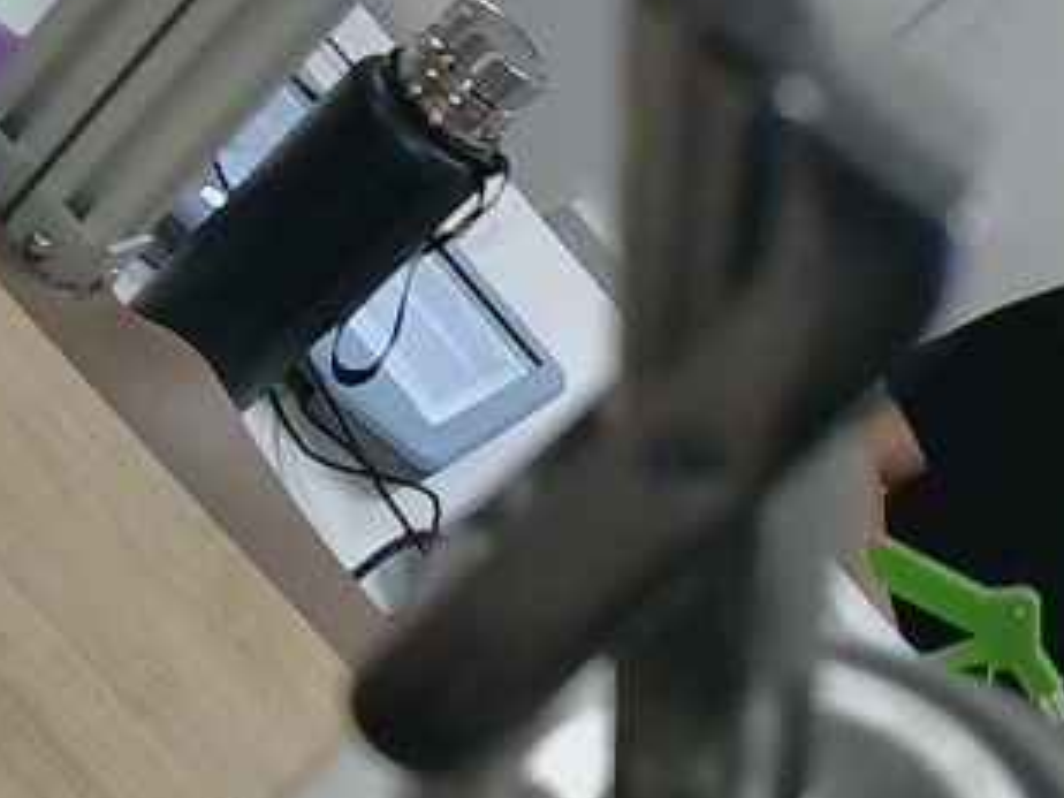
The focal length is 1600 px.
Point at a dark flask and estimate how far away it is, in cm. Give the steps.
Pixel: (392, 150)
Edge pixels: (291, 134), (413, 256)
Size in the image = √((413 − 291)² + (256 − 134)²) = 173 px
Physical size ≈ 6.8 cm
Distance from the camera = focal length × physical size ÷ size in the image = 1600 × 6.8 ÷ 173 = 62.9 cm
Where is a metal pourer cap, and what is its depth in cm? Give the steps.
Pixel: (471, 67)
Edge pixels: (427, 120), (517, 29)
Size in the image = √((517 − 427)² + (120 − 29)²) = 128 px
Physical size ≈ 5.1 cm
Distance from the camera = focal length × physical size ÷ size in the image = 1600 × 5.1 ÷ 128 = 63.7 cm
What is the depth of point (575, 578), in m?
0.132
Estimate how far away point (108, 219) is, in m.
0.512
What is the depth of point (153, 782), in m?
0.408
